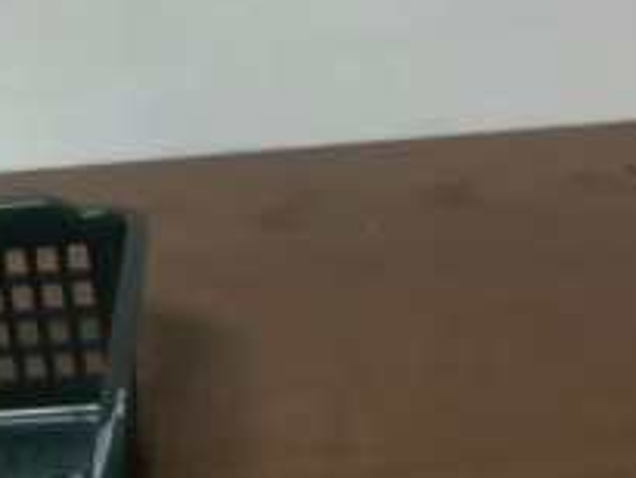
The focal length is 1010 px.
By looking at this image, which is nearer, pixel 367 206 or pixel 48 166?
pixel 367 206

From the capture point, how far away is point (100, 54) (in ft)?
1.86

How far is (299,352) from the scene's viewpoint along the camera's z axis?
0.42m

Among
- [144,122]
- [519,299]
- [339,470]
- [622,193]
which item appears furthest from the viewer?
[144,122]

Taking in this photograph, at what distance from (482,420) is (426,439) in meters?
0.02

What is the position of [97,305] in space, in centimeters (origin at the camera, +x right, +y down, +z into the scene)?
(-8.3, 2.5, 37.0)

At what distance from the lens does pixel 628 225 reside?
51.3 cm

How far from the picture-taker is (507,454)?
36.6 centimetres

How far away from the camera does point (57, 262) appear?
37.2cm

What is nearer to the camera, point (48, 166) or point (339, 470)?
point (339, 470)

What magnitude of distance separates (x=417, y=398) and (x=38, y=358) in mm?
147

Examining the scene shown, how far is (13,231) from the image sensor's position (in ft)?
1.17

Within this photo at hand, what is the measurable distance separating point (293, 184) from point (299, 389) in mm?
191

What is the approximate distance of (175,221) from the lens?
0.54 metres

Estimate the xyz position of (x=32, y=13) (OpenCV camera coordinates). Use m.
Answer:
(-0.160, -0.126, 0.553)

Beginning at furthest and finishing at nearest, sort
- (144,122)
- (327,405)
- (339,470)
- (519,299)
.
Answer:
(144,122) > (519,299) > (327,405) > (339,470)

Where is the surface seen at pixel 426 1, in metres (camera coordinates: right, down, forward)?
(0.057, -0.129, 0.576)

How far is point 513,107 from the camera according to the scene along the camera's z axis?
24.13 inches

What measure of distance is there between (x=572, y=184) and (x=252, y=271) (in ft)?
0.59

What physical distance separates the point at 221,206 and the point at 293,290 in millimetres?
101

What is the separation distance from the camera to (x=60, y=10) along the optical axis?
55.4 centimetres

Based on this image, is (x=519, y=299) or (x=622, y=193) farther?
(x=622, y=193)

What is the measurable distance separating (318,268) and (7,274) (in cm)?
16.7
